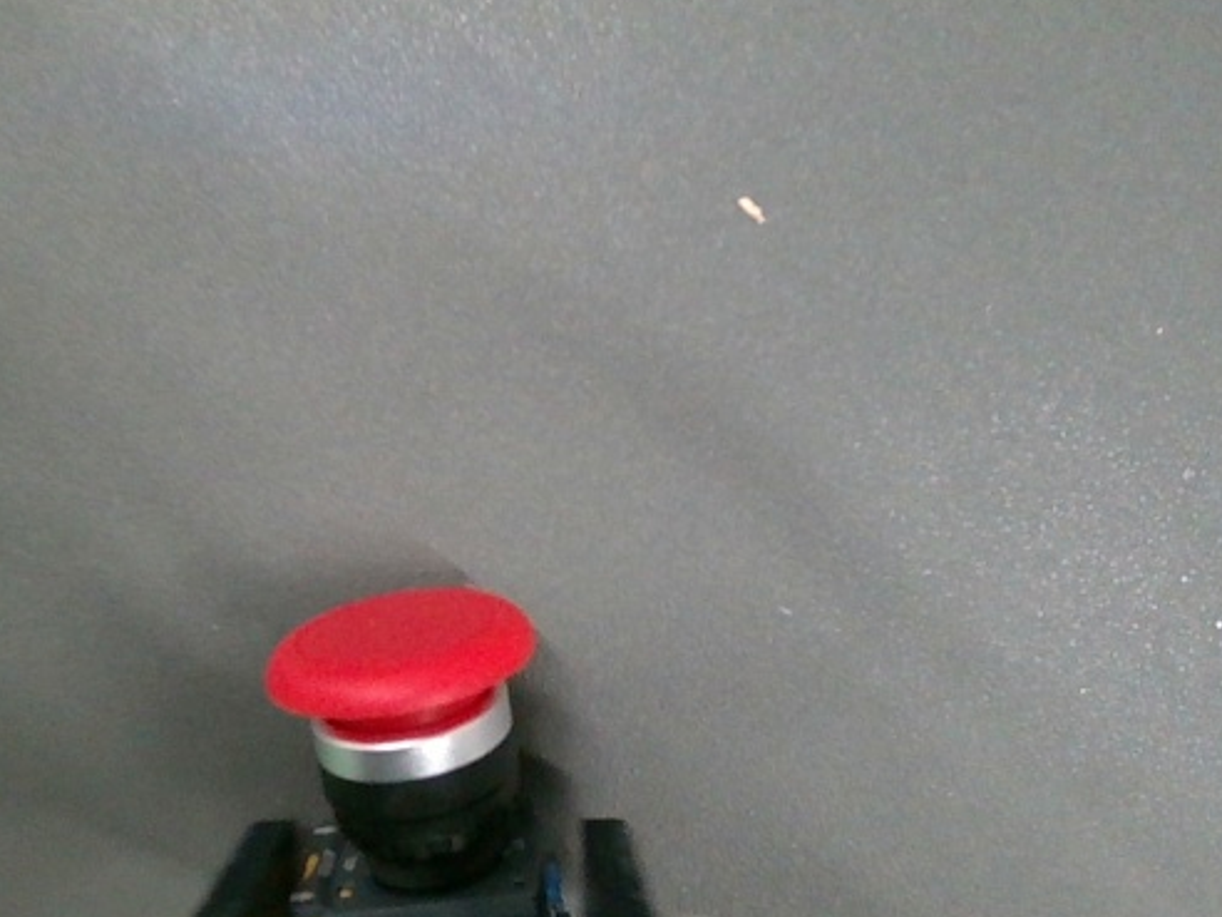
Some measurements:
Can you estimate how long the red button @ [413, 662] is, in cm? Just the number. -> 3.7
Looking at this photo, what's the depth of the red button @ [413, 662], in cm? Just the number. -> 12.9
